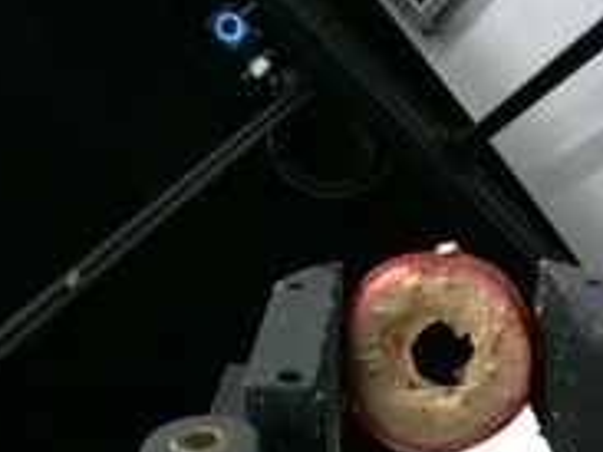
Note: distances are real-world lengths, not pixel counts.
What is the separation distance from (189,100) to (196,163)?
5.26 inches

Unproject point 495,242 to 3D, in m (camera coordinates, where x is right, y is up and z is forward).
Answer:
(0.408, -0.035, 1.468)

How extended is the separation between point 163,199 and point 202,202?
81 millimetres

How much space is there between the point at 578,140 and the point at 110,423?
1.139 metres

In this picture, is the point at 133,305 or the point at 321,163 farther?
the point at 321,163

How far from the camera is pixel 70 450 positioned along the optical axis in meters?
1.243

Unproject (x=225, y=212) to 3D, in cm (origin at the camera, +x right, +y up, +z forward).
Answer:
(-14.5, 2.3, 144.8)

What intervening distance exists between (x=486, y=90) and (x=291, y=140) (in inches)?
19.10

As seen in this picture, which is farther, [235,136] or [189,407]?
[235,136]

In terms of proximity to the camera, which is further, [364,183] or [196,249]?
[364,183]

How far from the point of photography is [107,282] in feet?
4.363

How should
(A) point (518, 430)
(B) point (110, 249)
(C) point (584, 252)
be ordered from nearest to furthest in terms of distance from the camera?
(A) point (518, 430)
(B) point (110, 249)
(C) point (584, 252)

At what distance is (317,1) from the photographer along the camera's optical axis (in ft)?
4.838

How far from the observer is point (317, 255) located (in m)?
1.487

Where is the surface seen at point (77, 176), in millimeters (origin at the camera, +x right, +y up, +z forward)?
(-404, 87, 1373)

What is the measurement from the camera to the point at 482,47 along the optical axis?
1613mm

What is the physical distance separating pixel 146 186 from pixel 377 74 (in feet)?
1.667

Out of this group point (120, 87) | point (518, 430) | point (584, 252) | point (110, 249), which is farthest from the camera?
point (584, 252)

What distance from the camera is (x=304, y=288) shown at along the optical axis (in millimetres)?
101

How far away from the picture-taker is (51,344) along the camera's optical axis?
50.05 inches

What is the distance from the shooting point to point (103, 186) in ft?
4.539

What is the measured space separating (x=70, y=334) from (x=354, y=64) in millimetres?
743

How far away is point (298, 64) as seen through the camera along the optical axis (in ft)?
5.123
